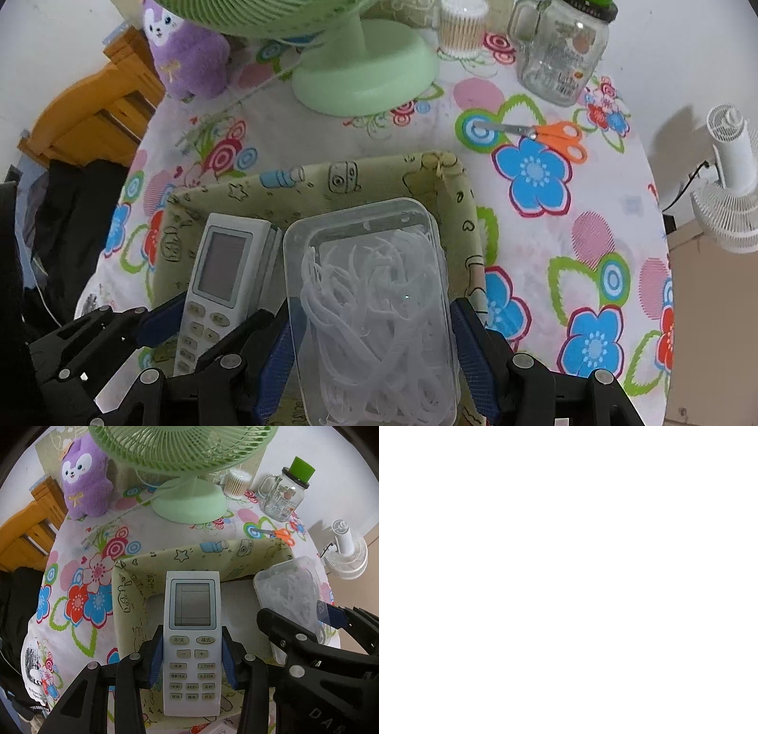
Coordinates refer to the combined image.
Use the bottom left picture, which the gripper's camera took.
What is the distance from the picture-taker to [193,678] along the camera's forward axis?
0.09m

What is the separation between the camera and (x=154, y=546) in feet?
0.79

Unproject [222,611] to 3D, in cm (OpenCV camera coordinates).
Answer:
(4.6, 3.0, 20.6)

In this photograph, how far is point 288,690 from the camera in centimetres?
3.8

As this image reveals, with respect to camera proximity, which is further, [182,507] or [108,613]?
[182,507]

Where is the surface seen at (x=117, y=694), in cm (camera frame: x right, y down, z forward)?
(-3.3, 4.6, 4.7)

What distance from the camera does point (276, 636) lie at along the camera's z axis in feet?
0.25

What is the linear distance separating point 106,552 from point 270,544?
262 mm

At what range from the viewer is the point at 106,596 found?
20.5cm

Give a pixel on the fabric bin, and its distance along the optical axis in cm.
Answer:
(180, 555), 12.9 cm

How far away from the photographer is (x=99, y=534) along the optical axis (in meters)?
0.24

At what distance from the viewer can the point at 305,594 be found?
0.304 feet

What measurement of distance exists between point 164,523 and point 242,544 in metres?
0.18

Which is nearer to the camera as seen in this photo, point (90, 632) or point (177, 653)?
point (177, 653)

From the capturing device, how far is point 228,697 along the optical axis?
109mm

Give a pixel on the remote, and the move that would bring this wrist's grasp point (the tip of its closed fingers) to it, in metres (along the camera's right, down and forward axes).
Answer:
(192, 639), offset (0.002, 0.000, -0.029)

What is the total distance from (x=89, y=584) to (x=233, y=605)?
0.794 ft

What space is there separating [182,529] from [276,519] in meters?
0.25

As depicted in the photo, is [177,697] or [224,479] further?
[224,479]
